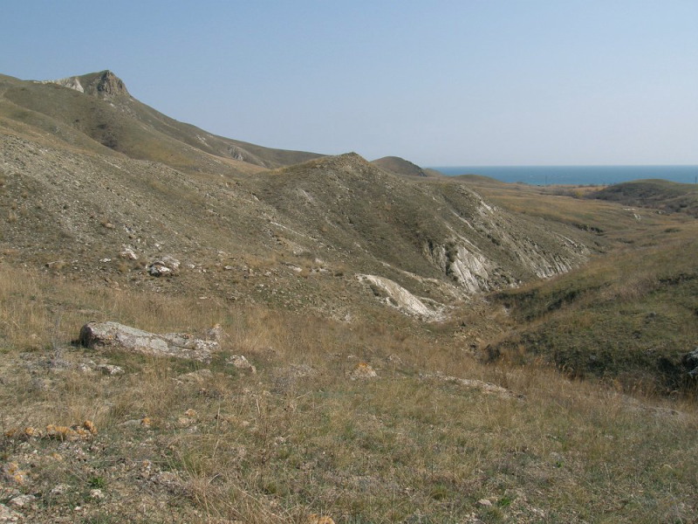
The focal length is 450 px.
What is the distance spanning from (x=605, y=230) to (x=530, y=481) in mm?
59400

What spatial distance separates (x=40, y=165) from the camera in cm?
1959

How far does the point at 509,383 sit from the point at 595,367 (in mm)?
5341

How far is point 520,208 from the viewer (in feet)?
202

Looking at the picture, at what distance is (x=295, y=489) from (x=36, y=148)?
23489mm

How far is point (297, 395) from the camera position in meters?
7.11

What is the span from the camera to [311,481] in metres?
4.54

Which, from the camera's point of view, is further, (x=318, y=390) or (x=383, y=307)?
(x=383, y=307)

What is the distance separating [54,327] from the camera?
8133 millimetres

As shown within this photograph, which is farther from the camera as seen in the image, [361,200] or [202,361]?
[361,200]

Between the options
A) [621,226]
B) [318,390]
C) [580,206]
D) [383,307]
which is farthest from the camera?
[580,206]

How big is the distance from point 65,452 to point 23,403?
1.58 meters

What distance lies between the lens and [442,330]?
20562 millimetres

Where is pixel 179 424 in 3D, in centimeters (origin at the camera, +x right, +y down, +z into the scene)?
(-203, 195, 537)

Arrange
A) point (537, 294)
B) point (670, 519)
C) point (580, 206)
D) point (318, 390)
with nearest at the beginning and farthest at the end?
1. point (670, 519)
2. point (318, 390)
3. point (537, 294)
4. point (580, 206)

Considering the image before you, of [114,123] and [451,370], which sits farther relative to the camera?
[114,123]

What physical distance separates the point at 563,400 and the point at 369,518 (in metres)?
6.89

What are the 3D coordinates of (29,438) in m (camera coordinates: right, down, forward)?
(-3.21, 1.77, 4.49)

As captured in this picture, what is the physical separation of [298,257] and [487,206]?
2384 centimetres

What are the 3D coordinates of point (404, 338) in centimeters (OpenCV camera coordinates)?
(209, 287, 1686)

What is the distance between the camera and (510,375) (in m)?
12.0

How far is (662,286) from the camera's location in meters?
19.5

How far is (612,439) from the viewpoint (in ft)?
23.1
